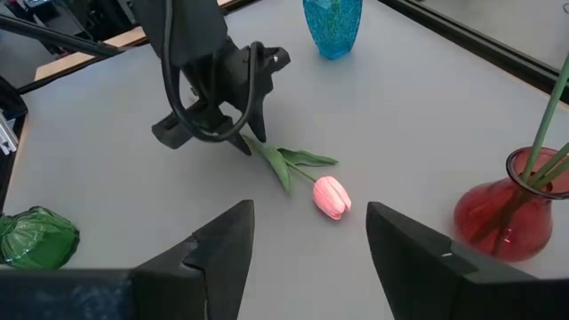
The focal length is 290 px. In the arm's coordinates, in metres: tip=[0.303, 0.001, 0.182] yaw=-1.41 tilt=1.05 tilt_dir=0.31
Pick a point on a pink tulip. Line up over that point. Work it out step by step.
Pink tulip: pixel (332, 200)
Where the gripper would land: (352, 311)
Offset right in the picture ≈ -0.004 m
Offset up in the picture ≈ 0.098 m
Picture right, in the arm's axes = (cos(yaw), sin(yaw)) = (cos(-1.41), sin(-1.41)) = (0.160, -0.987)
Picture up, in the arm's axes = (-sin(yaw), cos(yaw)) = (0.987, 0.160)
Move = offset right × picture right + offset up × picture up = -0.004 × (0.160, -0.987) + 0.098 × (0.987, 0.160) = (0.096, 0.020) m
New position = tip + move = (0.303, 0.001) + (0.096, 0.020) = (0.399, 0.021) m
Distance to move = √(0.096² + 0.020²) = 0.098 m
Lined up before moving (within 0.02 m)? 0.098 ≥ 0.02, so no
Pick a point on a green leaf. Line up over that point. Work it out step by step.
Green leaf: pixel (300, 156)
Where the gripper would land: (352, 311)
Offset right in the picture ≈ -0.039 m
Offset up in the picture ≈ 0.177 m
Picture right, in the arm's axes = (cos(yaw), sin(yaw)) = (cos(-1.41), sin(-1.41)) = (0.160, -0.987)
Picture up, in the arm's axes = (-sin(yaw), cos(yaw)) = (0.987, 0.160)
Move = offset right × picture right + offset up × picture up = -0.039 × (0.160, -0.987) + 0.177 × (0.987, 0.160) = (0.168, 0.067) m
New position = tip + move = (0.303, 0.001) + (0.168, 0.067) = (0.471, 0.068) m
Distance to move = √(0.168² + 0.067²) = 0.181 m
Lined up before moving (within 0.02 m)? 0.181 ≥ 0.02, so no
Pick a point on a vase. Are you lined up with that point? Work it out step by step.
Vase: pixel (332, 16)
Where the gripper would land: (352, 311)
Offset right in the picture ≈ 0.029 m (measured in the arm's xy plane; from this camera angle, the point appears left of the landing spot)
Offset up in the picture ≈ 0.360 m
Picture right, in the arm's axes = (cos(yaw), sin(yaw)) = (cos(-1.41), sin(-1.41)) = (0.160, -0.987)
Picture up, in the arm's axes = (-sin(yaw), cos(yaw)) = (0.987, 0.160)
Move = offset right × picture right + offset up × picture up = 0.029 × (0.160, -0.987) + 0.360 × (0.987, 0.160) = (0.360, 0.029) m
New position = tip + move = (0.303, 0.001) + (0.360, 0.029) = (0.663, 0.030) m
Distance to move = √(0.360² + 0.029²) = 0.361 m
Lined up (within 0.02 m)? 0.361 ≥ 0.02, so no
